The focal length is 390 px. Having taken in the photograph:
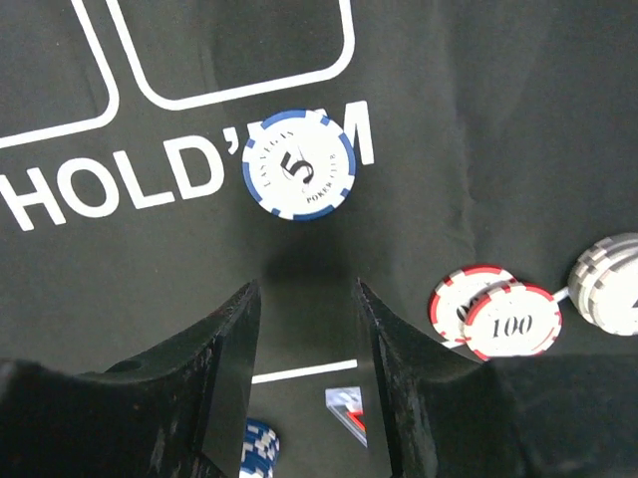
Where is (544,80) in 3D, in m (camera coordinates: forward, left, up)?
(0.130, -0.075, 0.054)

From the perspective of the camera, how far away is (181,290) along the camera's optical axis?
16.3 centimetres

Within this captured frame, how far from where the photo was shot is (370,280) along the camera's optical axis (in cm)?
16.3

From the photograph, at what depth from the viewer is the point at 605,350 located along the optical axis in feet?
0.609

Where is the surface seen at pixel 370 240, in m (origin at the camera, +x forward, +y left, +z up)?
(0.155, -0.019, 0.000)

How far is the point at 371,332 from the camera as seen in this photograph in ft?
0.317

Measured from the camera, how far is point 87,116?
0.131m

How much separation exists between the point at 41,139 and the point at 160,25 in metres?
0.059

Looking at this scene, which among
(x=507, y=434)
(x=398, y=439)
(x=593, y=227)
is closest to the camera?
(x=507, y=434)

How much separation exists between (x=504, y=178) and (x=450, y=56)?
4.9cm

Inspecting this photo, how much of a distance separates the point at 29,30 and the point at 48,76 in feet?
0.043

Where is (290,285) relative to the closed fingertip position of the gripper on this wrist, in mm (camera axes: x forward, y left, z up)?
(15, 7, 1)

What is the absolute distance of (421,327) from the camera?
0.175 m

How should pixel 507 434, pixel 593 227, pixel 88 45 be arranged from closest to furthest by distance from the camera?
1. pixel 507 434
2. pixel 88 45
3. pixel 593 227

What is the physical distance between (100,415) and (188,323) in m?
0.129

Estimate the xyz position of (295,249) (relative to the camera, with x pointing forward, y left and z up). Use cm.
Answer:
(15.6, 1.0, -0.3)

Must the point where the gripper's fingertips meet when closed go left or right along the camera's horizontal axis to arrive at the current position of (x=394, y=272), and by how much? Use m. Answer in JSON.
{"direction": "right", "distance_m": 0.036}

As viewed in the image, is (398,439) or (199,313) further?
(199,313)

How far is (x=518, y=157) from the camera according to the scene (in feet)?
0.466

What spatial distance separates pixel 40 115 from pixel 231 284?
0.089 m

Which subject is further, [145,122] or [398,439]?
[145,122]

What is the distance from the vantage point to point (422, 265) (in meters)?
0.161

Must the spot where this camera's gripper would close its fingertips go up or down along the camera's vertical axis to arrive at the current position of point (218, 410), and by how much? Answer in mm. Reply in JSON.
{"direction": "down", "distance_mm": 18}

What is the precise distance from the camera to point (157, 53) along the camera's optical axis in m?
0.123

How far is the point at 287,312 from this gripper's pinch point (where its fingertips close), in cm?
2.5

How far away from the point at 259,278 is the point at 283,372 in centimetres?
5.3

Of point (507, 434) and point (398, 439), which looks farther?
point (398, 439)
